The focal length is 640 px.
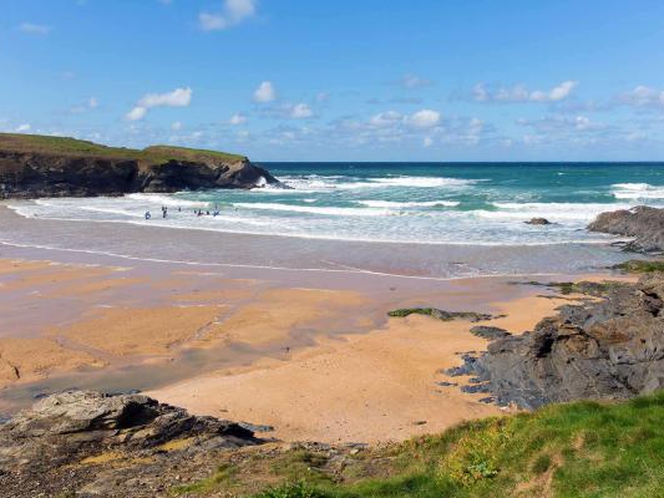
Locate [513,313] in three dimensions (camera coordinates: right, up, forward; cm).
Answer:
(621, -219, 2172)

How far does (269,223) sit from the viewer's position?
49.0 m

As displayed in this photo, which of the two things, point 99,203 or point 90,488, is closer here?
point 90,488

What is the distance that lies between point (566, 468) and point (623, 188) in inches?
3117

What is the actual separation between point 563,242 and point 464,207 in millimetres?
22813

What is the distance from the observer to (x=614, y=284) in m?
24.9

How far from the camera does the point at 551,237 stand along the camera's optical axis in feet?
131

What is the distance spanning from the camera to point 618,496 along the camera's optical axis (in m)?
6.71

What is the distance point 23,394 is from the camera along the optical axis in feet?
49.5

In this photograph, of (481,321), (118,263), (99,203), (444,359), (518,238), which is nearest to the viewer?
(444,359)

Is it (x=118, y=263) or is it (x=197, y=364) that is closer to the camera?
(x=197, y=364)

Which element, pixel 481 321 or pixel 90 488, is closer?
pixel 90 488

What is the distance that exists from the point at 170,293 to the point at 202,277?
10.6ft

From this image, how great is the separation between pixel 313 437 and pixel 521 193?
66.3 metres

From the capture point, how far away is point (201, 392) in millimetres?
15082

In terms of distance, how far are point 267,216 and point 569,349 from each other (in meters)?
42.0

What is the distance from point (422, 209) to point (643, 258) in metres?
28.3

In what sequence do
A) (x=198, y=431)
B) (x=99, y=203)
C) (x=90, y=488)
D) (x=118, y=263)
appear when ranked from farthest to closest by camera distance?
1. (x=99, y=203)
2. (x=118, y=263)
3. (x=198, y=431)
4. (x=90, y=488)

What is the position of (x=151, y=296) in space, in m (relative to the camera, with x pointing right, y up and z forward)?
(-6.91, -1.84, 24.65)

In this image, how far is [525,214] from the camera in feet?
177

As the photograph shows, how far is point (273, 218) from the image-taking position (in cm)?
5286

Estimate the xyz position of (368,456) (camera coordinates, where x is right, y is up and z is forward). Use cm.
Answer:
(57, -327, 1006)

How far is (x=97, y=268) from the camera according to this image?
3061 centimetres
